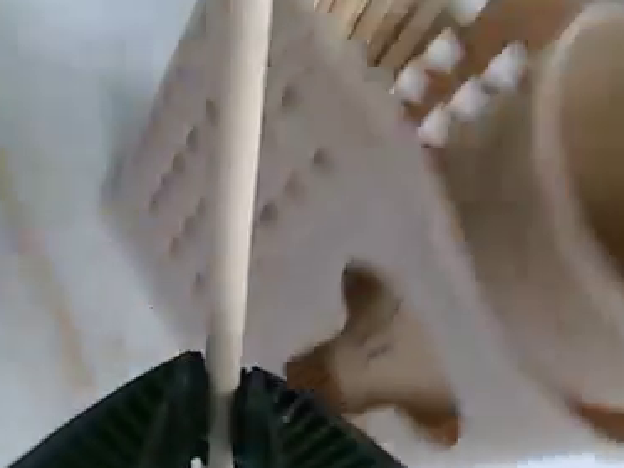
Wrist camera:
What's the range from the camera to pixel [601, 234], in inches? 7.9 inches
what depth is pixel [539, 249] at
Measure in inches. 5.4 inches
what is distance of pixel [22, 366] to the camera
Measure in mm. 245 millimetres
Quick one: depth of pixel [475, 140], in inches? 6.0 inches
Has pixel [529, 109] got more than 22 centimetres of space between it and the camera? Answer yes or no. No
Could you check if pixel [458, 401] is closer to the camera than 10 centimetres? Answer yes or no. No
